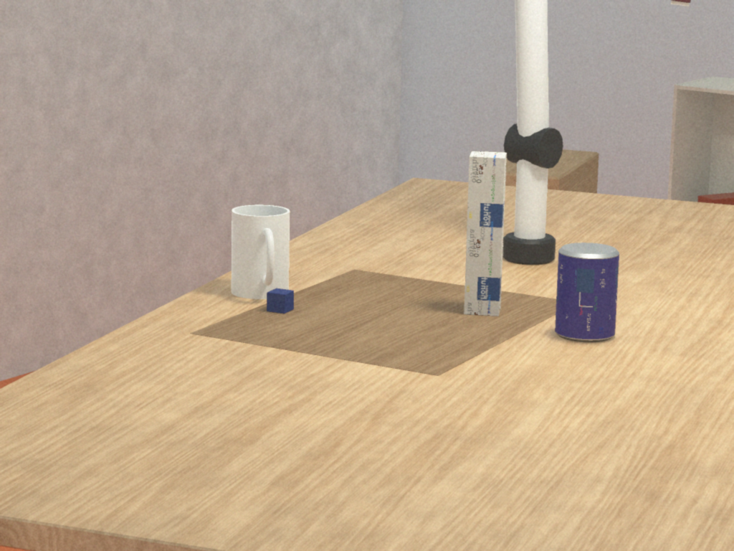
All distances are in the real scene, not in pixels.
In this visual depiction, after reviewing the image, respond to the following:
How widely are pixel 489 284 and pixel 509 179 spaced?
1.255 meters

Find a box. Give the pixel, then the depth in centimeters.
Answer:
(484, 233), 248.6 centimeters

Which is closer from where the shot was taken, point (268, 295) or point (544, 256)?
point (268, 295)

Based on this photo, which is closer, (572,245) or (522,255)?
(572,245)

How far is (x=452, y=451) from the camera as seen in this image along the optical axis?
6.477 ft

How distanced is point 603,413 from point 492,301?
42.0cm

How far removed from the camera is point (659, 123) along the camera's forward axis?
605.4 cm

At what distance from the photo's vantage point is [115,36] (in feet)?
17.752

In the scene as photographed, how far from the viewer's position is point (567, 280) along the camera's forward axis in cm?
238.6

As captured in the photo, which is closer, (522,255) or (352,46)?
(522,255)

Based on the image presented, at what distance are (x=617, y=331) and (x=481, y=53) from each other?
4015 millimetres

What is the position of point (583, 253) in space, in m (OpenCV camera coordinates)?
(0.261, -0.026, 2.373)

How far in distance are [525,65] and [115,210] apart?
9.603 ft

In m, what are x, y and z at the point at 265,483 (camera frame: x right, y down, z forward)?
(-0.096, 0.198, 1.868)

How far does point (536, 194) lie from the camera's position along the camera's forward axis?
9.157 feet

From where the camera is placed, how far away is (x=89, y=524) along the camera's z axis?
5.745ft

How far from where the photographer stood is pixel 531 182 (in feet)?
9.142

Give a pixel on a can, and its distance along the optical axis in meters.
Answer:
[586, 292], 2.377 meters

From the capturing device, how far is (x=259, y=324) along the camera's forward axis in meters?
2.442
